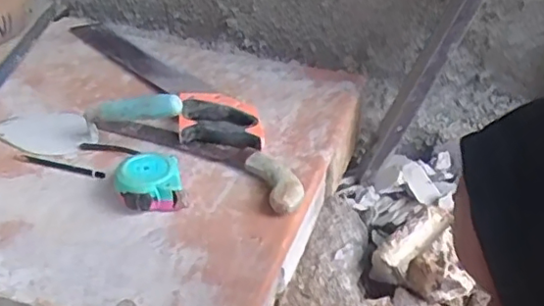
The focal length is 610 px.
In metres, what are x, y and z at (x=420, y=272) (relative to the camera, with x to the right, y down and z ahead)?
(0.191, 0.152, 0.778)

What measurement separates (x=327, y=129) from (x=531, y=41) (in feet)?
1.25

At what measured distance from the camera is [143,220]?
0.69 m

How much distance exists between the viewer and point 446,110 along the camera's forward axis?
1049 mm

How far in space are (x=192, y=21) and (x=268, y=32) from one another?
0.16m

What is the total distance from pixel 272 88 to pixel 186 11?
33.4 cm

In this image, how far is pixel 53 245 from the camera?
0.65 meters

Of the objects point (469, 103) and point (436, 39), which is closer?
point (436, 39)

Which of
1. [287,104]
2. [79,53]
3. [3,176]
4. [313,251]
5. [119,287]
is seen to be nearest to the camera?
[119,287]

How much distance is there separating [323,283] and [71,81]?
0.50 metres

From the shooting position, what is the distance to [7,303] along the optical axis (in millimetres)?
597

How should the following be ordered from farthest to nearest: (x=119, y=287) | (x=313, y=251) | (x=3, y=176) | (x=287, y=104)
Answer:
(x=287, y=104), (x=313, y=251), (x=3, y=176), (x=119, y=287)

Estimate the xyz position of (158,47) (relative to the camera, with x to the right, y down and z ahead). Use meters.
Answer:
(-0.200, -0.186, 1.068)

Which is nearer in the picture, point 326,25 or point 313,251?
point 313,251

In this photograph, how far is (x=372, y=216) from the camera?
0.95m

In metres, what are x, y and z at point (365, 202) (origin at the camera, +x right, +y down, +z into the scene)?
(0.147, 0.078, 0.962)

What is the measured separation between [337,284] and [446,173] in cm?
31.9

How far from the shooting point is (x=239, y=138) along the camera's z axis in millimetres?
801

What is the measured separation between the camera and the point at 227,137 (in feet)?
2.62

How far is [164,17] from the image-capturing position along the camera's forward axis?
3.887 feet

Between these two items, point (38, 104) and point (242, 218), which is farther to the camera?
point (38, 104)

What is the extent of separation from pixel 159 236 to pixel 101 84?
36.8 centimetres

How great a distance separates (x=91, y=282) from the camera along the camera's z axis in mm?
610
